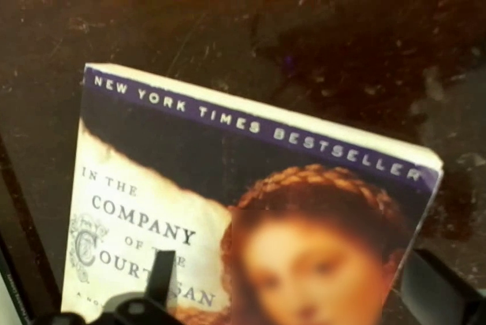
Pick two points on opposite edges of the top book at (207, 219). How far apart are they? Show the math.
Actual size ≈ 13.7 cm
Edge pixels: (73, 184), (398, 270)
Size in the image = √((398 − 73)² + (270 − 184)²) = 336 px
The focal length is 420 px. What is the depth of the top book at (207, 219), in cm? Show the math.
Distance from the camera = focal length × actual size ÷ size in the image = 420 × 13.7 ÷ 336 = 17.1 cm
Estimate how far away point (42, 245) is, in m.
0.23
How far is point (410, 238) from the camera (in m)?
0.15
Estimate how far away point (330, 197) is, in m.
0.15
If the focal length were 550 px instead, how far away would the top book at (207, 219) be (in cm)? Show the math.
Distance from the camera = focal length × actual size ÷ size in the image = 550 × 13.7 ÷ 336 = 22.4 cm
